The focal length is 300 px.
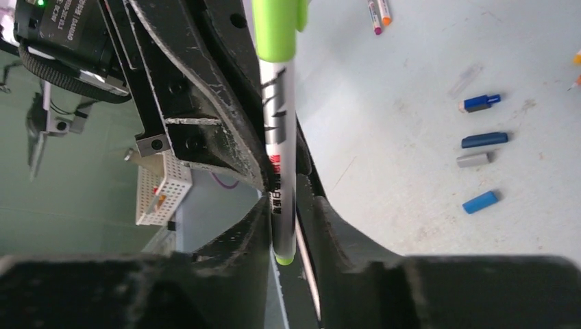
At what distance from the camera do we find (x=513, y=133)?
0.30 m

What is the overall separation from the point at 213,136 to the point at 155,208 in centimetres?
80.3

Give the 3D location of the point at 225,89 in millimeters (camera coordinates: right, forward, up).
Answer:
(-26, 115, 29)

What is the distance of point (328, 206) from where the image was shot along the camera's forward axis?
0.400ft

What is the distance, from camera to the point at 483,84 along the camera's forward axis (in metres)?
0.33

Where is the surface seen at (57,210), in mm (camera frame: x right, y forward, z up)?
(-1002, 1239, -192)

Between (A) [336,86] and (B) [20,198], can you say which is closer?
(A) [336,86]

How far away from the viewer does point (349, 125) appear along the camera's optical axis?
47.2cm

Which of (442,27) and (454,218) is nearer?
(454,218)

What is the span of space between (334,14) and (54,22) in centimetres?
51.1

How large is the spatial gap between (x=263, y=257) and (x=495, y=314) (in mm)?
73

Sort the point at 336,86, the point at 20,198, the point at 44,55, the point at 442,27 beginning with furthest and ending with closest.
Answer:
the point at 20,198 → the point at 336,86 → the point at 442,27 → the point at 44,55

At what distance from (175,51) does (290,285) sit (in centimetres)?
41.7

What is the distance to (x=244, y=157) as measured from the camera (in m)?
0.11

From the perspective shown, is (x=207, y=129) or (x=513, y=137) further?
(x=513, y=137)

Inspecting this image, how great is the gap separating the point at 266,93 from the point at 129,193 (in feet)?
5.07

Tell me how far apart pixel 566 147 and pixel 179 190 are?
0.82 meters

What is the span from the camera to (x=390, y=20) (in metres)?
0.46

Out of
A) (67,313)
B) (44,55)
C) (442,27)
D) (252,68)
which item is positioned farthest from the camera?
(442,27)

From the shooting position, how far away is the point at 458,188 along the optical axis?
0.32m

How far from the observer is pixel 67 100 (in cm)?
77.2

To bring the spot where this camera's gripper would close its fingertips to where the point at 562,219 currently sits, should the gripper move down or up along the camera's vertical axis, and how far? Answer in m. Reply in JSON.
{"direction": "down", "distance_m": 0.030}

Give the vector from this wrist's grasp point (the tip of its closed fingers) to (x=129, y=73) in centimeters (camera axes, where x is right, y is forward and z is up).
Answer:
(-8.6, 0.6, 6.6)

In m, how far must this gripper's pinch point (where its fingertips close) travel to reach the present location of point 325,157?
0.35

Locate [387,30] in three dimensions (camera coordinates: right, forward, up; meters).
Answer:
(0.150, 0.465, 0.213)

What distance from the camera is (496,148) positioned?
306 mm

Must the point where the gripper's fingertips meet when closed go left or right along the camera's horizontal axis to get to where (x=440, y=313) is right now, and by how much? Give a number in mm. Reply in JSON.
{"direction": "right", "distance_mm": 16}
